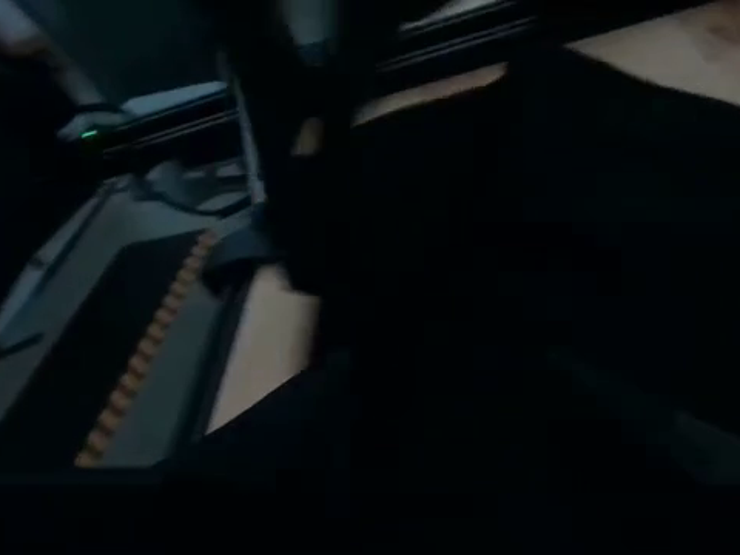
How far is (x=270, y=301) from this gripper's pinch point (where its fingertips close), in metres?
0.194

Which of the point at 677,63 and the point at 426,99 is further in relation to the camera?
the point at 426,99

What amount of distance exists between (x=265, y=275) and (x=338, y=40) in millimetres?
215

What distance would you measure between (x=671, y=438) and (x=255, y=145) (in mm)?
96

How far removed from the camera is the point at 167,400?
26.2cm

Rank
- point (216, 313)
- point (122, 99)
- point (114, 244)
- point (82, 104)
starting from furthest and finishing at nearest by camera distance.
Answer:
point (114, 244), point (122, 99), point (82, 104), point (216, 313)

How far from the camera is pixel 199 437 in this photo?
0.238 meters

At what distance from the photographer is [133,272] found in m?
2.011

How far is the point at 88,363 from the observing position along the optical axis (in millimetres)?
1704

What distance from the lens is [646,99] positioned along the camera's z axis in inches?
11.10

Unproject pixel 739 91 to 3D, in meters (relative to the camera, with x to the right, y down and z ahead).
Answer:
(0.209, -0.105, 0.267)

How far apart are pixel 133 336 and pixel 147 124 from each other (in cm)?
139.6

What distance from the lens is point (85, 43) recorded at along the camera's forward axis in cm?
111.5

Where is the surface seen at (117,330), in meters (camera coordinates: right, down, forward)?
(-0.866, 0.184, 1.770)

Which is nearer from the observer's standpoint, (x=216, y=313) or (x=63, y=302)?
(x=216, y=313)

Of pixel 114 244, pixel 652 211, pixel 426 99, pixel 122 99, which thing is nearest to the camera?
pixel 652 211

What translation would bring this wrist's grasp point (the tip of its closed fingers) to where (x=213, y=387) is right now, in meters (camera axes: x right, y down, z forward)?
(-0.096, 0.037, 0.149)

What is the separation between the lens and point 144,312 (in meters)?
1.796

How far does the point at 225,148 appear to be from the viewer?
0.456 m

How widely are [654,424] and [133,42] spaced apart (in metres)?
1.416

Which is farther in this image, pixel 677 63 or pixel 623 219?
pixel 677 63

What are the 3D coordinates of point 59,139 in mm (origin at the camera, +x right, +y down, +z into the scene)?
(-290, -129, 483)

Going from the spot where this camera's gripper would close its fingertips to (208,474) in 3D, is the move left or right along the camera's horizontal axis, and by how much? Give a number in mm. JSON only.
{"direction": "left", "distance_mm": 36}

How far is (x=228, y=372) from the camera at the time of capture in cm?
26.1

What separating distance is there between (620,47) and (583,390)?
34.8 cm

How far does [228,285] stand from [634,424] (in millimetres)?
271

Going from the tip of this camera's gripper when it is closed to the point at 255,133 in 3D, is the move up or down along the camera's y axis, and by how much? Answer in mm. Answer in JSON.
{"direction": "up", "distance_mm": 51}
